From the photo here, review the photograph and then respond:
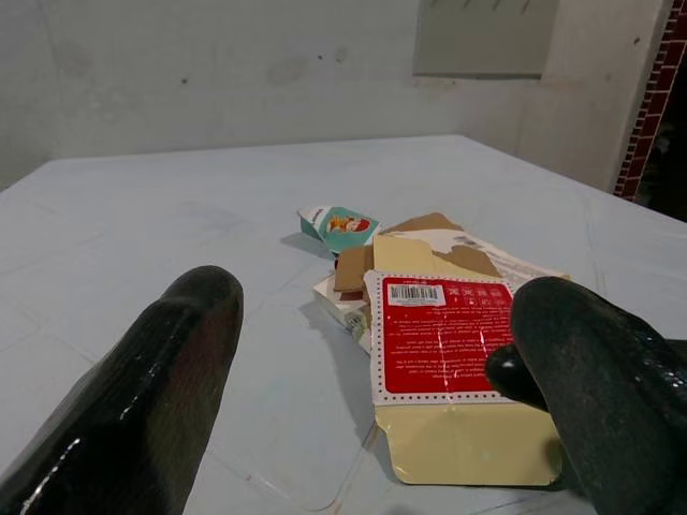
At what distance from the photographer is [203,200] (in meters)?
0.531

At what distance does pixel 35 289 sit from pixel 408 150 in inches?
25.29

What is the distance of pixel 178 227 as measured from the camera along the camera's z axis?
44.6 cm

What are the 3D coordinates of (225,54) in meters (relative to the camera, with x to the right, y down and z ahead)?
(-0.235, -0.388, 0.834)

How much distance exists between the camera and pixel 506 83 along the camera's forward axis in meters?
0.900

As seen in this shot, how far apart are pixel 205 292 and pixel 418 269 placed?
205 millimetres

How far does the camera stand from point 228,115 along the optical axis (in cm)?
85.5

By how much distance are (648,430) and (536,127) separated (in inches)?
39.61

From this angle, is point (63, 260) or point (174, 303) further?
point (63, 260)

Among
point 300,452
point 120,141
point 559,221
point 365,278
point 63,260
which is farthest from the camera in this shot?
point 120,141

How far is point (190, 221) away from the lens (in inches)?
18.16

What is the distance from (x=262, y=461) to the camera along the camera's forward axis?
0.195 m

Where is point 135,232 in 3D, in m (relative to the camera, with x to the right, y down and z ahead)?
(-0.215, -0.024, 0.438)

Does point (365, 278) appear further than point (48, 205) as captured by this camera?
No

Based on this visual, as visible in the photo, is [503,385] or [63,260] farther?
[63,260]

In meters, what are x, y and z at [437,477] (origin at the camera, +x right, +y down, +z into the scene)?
(0.038, 0.096, 0.187)

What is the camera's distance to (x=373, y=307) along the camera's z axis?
25.1 centimetres

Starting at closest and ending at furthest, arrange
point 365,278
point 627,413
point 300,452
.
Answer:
point 627,413, point 300,452, point 365,278

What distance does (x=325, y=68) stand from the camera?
2.797ft

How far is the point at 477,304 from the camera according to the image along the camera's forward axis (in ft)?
0.819

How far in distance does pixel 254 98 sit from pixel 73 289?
62.0cm

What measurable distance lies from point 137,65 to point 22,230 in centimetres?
51.2

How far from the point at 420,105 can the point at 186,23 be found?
0.478 m
